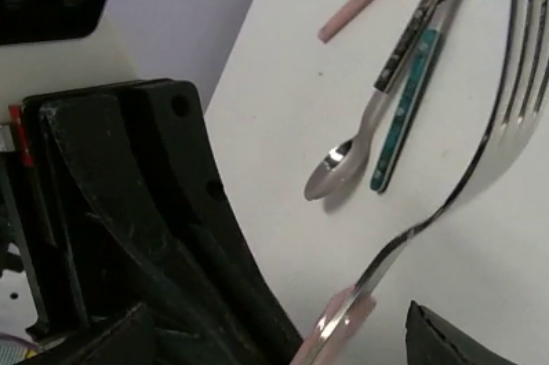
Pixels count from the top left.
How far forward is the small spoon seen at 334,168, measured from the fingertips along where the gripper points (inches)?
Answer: 9.0 inches
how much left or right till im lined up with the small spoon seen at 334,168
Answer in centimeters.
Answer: 2.9 centimeters to the right
